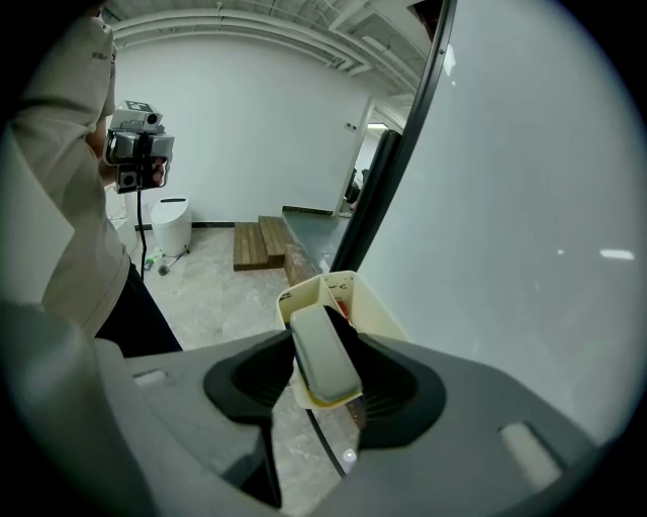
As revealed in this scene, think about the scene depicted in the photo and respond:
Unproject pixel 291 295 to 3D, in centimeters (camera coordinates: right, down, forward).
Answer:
(-3.8, 4.4, 16.7)

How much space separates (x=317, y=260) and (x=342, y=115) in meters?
2.085

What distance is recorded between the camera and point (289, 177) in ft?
6.474

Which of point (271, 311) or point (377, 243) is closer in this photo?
point (377, 243)

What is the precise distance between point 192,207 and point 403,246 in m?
2.448

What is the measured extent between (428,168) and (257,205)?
227.4cm

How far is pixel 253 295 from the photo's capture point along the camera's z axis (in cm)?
123.5

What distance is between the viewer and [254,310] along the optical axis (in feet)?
3.687

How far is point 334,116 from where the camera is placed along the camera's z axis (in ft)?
5.498

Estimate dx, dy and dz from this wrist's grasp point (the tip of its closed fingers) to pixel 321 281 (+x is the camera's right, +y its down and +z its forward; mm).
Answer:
(3, -25, 68)

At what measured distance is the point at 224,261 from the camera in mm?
1454

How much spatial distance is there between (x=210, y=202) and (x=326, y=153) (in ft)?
5.729

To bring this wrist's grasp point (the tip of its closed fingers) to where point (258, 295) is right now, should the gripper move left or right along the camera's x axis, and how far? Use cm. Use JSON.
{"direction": "left", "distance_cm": 58.1}

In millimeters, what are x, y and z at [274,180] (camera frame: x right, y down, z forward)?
(-698, -1055, 1911)

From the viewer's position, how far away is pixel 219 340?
840 millimetres

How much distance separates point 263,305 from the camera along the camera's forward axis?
3.900ft

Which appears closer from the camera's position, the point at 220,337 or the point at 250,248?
the point at 220,337

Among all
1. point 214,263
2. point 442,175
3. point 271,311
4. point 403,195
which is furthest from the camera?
point 214,263

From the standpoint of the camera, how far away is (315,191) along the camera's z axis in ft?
7.437

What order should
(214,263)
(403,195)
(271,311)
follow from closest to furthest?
1. (403,195)
2. (271,311)
3. (214,263)

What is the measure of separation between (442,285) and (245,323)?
1.235 m

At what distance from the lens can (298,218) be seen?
2158 mm

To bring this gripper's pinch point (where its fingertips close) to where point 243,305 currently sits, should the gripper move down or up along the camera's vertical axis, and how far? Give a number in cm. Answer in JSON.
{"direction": "down", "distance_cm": 34.6}

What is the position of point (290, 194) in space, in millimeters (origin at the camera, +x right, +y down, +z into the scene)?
(-511, -925, 2131)

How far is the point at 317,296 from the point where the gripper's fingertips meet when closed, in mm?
73

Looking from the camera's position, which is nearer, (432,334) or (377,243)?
(432,334)

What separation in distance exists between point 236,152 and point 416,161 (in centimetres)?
216.9
